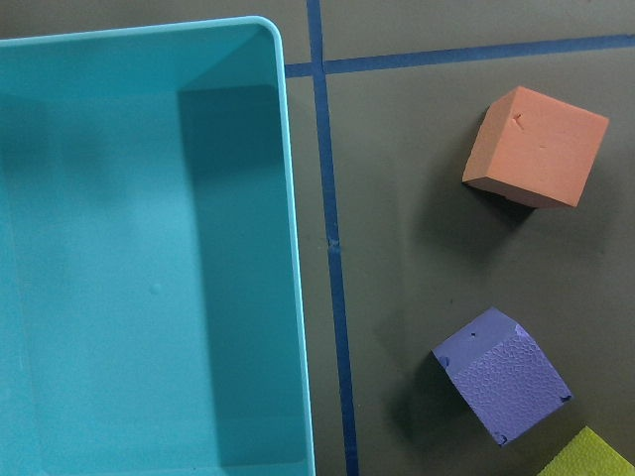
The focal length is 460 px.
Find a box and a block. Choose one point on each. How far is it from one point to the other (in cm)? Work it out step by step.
Box: at (153, 359), depth ≈ 36.9 cm
Block: at (537, 146), depth ≈ 29.7 cm
Offset in the image plane ≈ 31.4 cm
Depth offset = 36.9 − 29.7 = 7.2 cm
Distance = √(offset in the image plane² + depth offset²) = √(31.4² + 7.2²) = 32.2 cm
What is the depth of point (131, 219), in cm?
36.1
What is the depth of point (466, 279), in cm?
36.2
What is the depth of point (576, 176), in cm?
29.8
